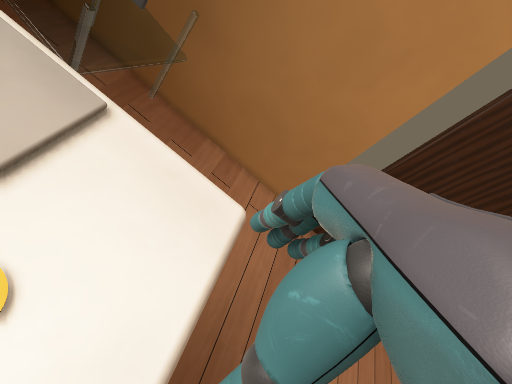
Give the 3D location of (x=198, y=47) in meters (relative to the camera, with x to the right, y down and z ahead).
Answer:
(-0.269, -0.677, 1.414)

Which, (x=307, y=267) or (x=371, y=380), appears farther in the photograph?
(x=371, y=380)

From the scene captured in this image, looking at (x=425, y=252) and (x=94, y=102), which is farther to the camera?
(x=94, y=102)

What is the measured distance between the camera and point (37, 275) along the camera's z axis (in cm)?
26.6

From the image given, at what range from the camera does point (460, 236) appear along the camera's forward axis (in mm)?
60

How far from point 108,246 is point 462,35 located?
1.350 meters

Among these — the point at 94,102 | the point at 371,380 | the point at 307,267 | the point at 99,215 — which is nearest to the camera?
the point at 307,267

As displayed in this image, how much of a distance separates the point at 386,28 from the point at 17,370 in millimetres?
1375

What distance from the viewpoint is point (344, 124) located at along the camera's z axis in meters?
1.431

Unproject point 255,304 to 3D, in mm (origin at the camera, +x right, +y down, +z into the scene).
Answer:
(-2, 500, 1341)

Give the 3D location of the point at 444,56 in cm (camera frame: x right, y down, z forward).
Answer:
(71.9, -51.7, 115.2)

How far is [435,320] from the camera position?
0.054 metres

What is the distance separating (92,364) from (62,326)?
1.63 inches

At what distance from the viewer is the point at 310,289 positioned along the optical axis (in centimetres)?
8.1

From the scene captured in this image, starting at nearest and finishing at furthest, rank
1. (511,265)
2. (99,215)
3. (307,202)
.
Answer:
(511,265), (307,202), (99,215)

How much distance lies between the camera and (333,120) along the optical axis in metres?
1.435

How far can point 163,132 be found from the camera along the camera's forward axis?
5.007 feet

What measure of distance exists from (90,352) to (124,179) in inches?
7.35

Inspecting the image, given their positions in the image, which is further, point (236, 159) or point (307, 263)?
point (236, 159)

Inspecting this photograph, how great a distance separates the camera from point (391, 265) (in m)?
0.067

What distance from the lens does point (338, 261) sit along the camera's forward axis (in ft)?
0.263

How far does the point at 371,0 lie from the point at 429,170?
77.5 centimetres

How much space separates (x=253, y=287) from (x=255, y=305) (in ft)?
0.260
